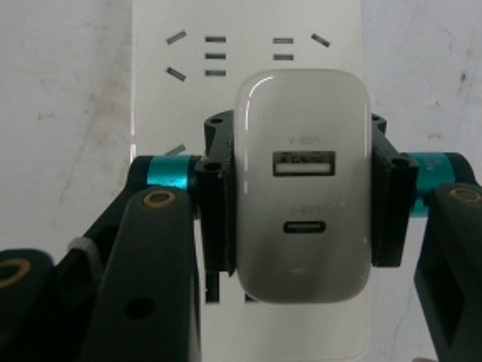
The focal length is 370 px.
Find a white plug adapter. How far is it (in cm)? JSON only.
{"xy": [303, 114], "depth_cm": 8.8}
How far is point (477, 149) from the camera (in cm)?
17.2
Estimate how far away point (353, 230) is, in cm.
8.9
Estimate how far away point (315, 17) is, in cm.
13.8
